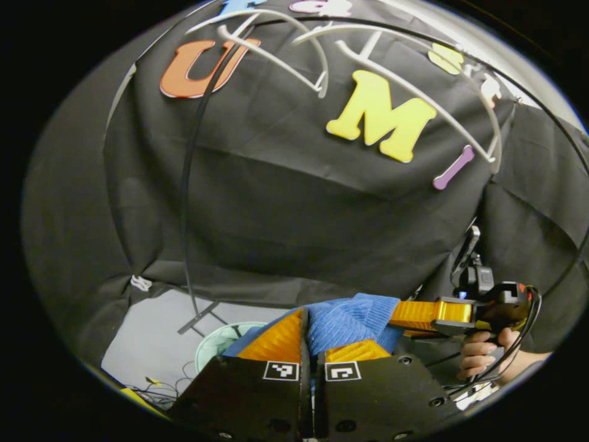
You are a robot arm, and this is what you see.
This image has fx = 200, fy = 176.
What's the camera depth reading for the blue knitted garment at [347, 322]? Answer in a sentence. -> Relative to the camera, the blue knitted garment at [347, 322] sits at a depth of 9.9cm.
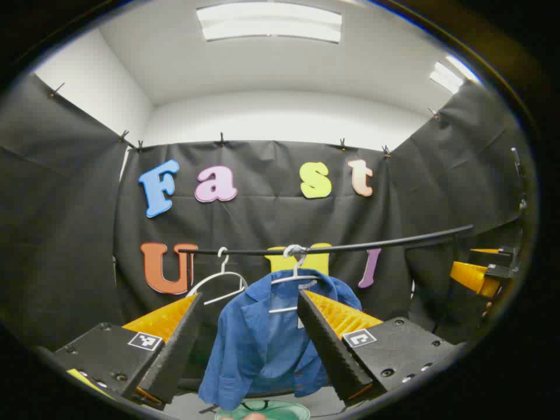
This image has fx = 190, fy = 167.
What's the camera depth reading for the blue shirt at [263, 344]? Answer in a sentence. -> Relative to the camera, the blue shirt at [263, 344] sits at a depth of 31.2cm.
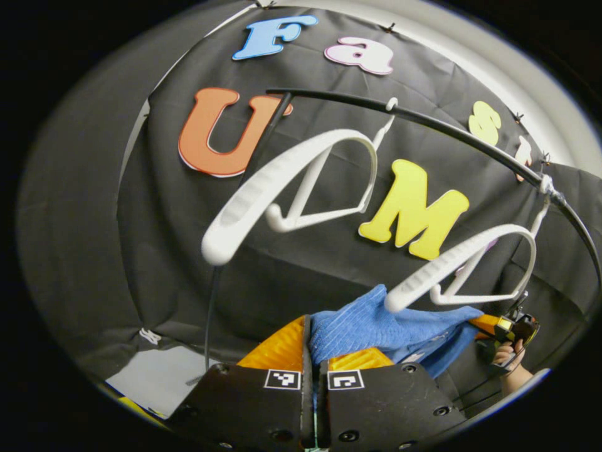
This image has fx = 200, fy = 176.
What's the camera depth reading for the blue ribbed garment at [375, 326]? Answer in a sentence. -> Relative to the camera, the blue ribbed garment at [375, 326] sits at a depth of 10.2cm.
